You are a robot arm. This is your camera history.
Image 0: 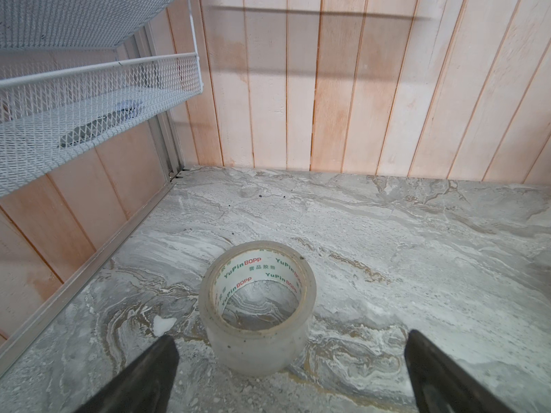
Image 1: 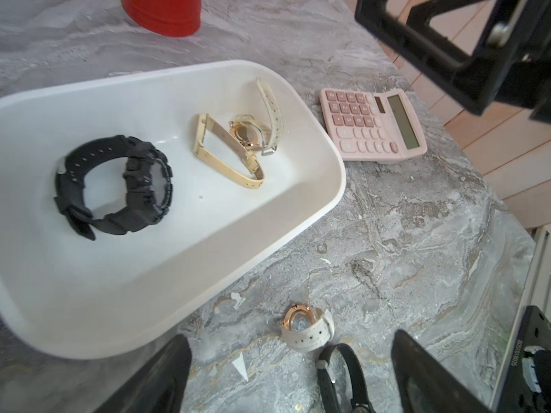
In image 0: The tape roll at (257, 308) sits 22.6 cm from the camera.
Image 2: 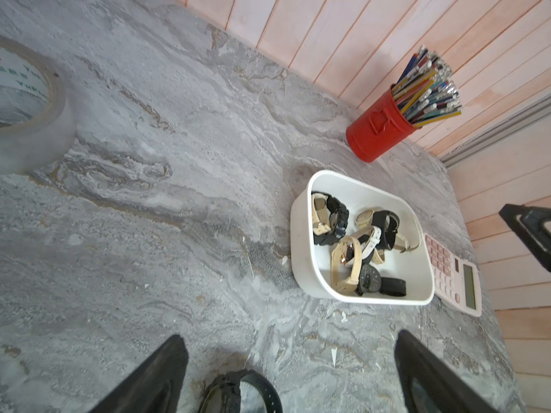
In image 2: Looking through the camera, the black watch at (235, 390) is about 18.9 cm away.
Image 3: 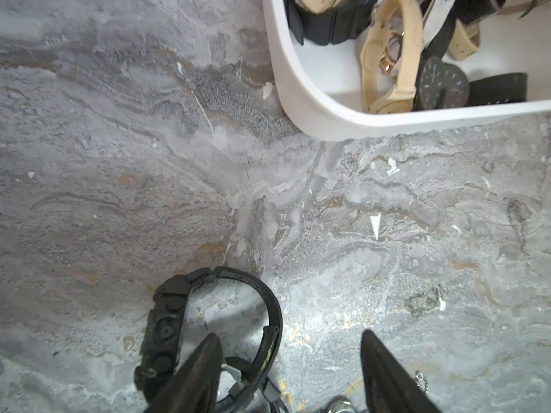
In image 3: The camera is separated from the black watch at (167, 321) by 11.5 cm.
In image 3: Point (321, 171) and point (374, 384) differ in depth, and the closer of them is point (374, 384).
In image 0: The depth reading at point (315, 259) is 27.1 cm.
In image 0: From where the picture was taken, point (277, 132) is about 44.4 cm away.
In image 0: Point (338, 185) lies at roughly 39.3 cm from the camera.
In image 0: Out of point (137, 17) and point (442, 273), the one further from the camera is point (137, 17).
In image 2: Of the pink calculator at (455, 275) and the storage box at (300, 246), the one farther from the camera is the pink calculator.
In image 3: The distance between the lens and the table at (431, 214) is 19.3 cm.
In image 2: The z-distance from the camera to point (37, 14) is 27.7 cm.
